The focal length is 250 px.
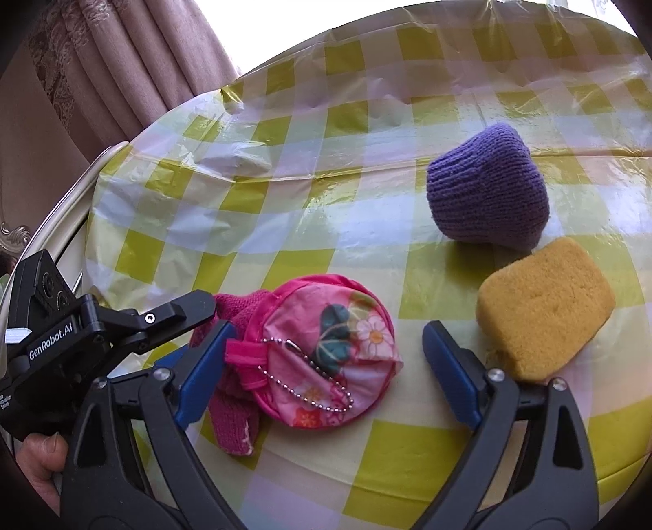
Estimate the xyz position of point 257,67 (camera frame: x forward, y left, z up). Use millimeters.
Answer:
(337, 127, 326)

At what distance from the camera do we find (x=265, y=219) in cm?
26.3

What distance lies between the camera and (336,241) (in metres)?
0.194

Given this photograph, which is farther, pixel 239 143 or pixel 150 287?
pixel 239 143

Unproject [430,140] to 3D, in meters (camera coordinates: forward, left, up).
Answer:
(0.223, -0.104, 0.115)

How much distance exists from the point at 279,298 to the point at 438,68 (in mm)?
325

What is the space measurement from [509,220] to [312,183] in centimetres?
20.6

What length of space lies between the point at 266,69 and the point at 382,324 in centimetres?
42.6

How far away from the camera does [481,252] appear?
13.1 cm

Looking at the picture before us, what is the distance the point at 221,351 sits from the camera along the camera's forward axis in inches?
3.55

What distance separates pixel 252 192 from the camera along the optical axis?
28.6cm

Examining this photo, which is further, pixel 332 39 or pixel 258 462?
pixel 332 39

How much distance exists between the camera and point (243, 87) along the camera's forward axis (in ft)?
1.168

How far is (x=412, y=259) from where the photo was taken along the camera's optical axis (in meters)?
0.152

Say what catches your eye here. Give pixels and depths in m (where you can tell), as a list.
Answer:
- purple knit ball (487, 192): 0.100 m
- yellow-checked plastic cloth (318, 204): 0.240 m
- yellow sponge (544, 310)
- curtain (122, 69)
- pink floral pouch (326, 351): 0.099 m

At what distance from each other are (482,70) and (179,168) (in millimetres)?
417

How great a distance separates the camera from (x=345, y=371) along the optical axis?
0.314ft

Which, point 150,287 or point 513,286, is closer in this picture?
point 513,286
